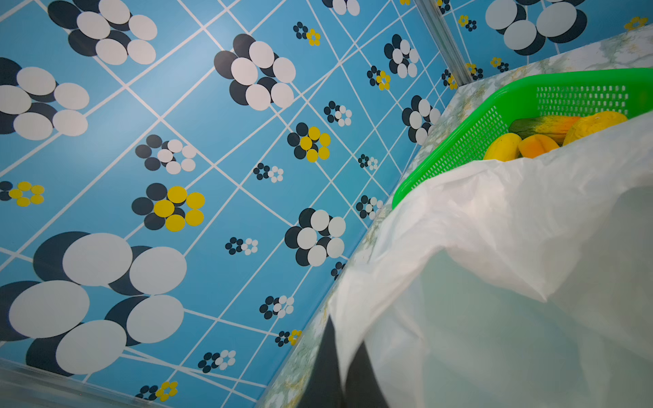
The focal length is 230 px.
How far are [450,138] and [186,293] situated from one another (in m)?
0.654

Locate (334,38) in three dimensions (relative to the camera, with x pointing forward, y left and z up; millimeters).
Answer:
(605, 16, 373)

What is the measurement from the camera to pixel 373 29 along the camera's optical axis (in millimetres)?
657

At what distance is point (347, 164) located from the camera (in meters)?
0.654

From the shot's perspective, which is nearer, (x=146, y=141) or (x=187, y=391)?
(x=146, y=141)

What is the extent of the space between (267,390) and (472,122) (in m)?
0.752

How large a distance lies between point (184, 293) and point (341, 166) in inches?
18.11

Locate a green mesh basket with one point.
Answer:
(441, 155)

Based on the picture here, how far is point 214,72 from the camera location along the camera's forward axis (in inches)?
19.09

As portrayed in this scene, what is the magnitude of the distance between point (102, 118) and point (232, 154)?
21.6 centimetres

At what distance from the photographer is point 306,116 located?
1.927ft

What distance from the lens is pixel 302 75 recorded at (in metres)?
0.573

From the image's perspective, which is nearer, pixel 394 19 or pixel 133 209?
pixel 133 209

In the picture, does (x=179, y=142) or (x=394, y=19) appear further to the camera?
(x=394, y=19)

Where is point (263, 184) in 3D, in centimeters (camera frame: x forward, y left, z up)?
(55.0, 18.6, 1.2)

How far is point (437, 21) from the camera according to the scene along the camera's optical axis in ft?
2.386

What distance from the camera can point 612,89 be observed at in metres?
0.340

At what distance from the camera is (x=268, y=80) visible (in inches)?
21.19
